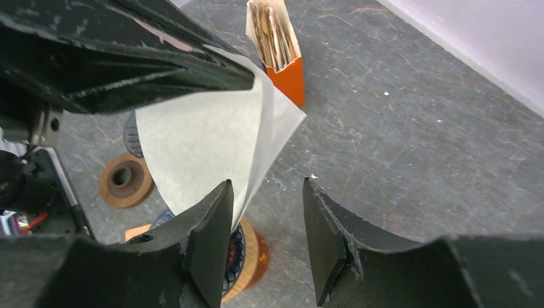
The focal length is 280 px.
How far to the side of the end effector does the orange box at pixel (286, 77) lie (cm)?
right by 2.5
Distance from the jaw tips to the orange box at pixel (286, 77) along the approach axis (cm)? Leave out the unit.
26.7
